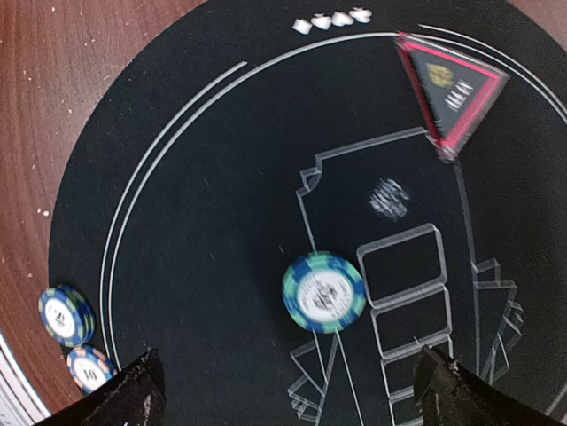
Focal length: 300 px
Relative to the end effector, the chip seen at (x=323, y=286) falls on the right.
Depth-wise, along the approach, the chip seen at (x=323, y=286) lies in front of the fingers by 5 centimeters.
